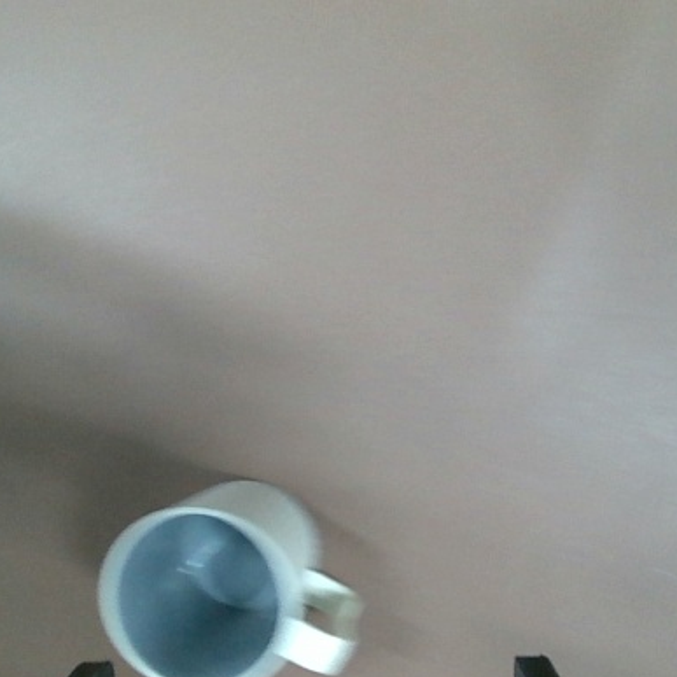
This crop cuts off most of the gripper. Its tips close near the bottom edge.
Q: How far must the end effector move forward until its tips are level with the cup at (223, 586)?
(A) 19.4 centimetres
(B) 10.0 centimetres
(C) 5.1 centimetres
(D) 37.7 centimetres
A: A
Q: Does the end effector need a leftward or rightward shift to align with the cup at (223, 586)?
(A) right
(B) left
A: B
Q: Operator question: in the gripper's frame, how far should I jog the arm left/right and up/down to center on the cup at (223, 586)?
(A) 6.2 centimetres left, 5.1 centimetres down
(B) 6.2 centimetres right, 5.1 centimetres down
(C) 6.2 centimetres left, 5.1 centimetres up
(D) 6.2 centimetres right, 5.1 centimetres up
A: A
